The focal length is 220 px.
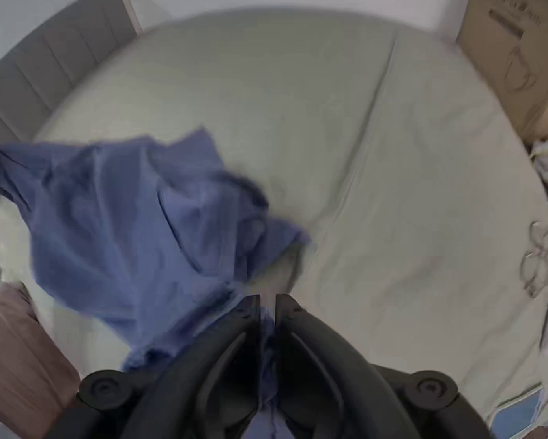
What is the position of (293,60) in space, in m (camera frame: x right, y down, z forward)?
(0.045, -0.341, 0.403)

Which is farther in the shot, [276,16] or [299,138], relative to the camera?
[276,16]

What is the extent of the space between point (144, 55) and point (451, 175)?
94.6 cm

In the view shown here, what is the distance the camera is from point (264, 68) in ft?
1.30

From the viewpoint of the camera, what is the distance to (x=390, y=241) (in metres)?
0.23

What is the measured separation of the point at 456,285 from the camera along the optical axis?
200 millimetres

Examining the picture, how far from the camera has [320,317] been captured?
8.20 inches

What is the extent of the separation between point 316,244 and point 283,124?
0.19 m

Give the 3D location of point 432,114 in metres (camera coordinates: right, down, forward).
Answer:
(0.288, -0.184, 0.310)

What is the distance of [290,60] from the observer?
1.324 ft

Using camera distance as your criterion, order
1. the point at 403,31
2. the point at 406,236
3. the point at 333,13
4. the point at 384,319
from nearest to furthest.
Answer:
1. the point at 384,319
2. the point at 406,236
3. the point at 403,31
4. the point at 333,13

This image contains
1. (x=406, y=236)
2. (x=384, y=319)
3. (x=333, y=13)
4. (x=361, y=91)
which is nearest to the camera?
(x=384, y=319)

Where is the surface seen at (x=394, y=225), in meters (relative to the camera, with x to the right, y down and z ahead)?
(0.141, 0.008, 0.238)

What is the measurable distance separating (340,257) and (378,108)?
262 mm

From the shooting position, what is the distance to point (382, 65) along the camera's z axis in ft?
1.25

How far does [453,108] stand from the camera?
0.32 meters

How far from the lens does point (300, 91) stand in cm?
34.9

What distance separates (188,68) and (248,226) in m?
0.47

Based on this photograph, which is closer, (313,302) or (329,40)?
(313,302)

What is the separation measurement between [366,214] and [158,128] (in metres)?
0.37

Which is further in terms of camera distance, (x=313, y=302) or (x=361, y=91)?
(x=361, y=91)

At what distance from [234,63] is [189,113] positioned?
0.606 feet

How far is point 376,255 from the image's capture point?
0.23 m
